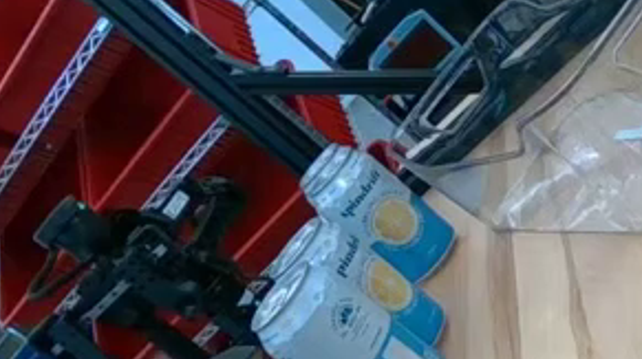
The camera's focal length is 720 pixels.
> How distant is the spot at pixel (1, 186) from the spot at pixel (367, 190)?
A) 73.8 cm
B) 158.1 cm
B) 158.1 cm
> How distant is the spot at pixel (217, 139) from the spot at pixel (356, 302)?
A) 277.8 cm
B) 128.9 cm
B) 128.9 cm
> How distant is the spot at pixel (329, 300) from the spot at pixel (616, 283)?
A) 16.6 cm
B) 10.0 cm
A) 16.6 cm
